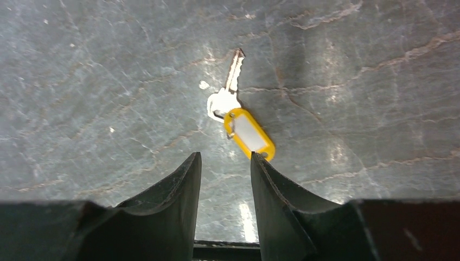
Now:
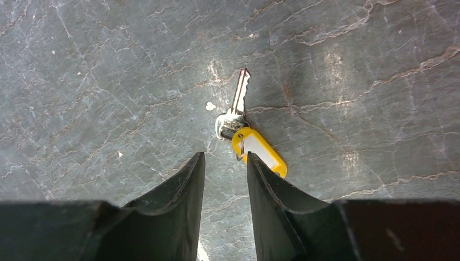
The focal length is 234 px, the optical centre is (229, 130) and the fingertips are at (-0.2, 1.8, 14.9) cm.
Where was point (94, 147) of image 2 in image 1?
[85, 121]
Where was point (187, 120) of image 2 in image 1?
[181, 98]
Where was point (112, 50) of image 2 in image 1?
[107, 23]
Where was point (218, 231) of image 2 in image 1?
[205, 209]
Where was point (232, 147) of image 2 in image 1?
[223, 127]
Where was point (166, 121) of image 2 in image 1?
[159, 98]
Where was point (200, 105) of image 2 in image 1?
[194, 84]
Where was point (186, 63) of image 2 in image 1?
[182, 40]
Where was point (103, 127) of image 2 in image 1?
[95, 102]
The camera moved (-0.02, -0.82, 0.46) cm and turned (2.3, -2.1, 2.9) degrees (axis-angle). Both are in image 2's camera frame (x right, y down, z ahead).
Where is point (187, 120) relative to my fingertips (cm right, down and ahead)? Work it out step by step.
In image 1: (181, 98)
Lens distortion: small
Corrected for the turn = (181, 98) rotated by (-2.3, 2.1, -2.9) degrees = (189, 110)
Parallax in y = 110 - 120 = -10 px
Pixels from centre = 110 - 130 = -20 px
Depth = (focal length · move down - pixels from centre · move ahead) / parallax = (234 · (-0.82) - (-20) · 0.46) / (-10) = (-191.88 - (-9.2)) / (-10) = -182.68 / (-10) = 18.3 cm
Right of the camera = (x - centre x) · depth / focal length = (187 - 229) · 18.3 / 234 = -3.3 cm
Down from the camera = (y - centre y) · depth / focal length = (120 - 130) · 18.3 / 234 = -0.8 cm
Offset = (right, down, depth) - fingertips = (-3.3, -0.8, 18.3) - (-0.2, 1.8, 14.9) = (-3.1, -2.6, 3.4) cm
Between the fingers? no
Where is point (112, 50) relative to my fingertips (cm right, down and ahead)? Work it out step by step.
In image 1: (107, 23)
Lens distortion: small
Corrected for the turn = (107, 23) rotated by (-2.3, 2.1, -2.9) degrees = (115, 42)
Parallax in y = 42 - 50 = -8 px, too small to triangulate
Estimated depth ≈ 17.2 cm
Right of the camera = (x - centre x) · depth / focal length = (112 - 229) · 17.2 / 234 = -8.6 cm
Down from the camera = (y - centre y) · depth / focal length = (50 - 130) · 17.2 / 234 = -5.9 cm
Offset = (right, down, depth) - fingertips = (-8.6, -5.9, 17.2) - (-0.2, 1.8, 14.9) = (-8.4, -7.7, 2.3) cm
Between the fingers? no
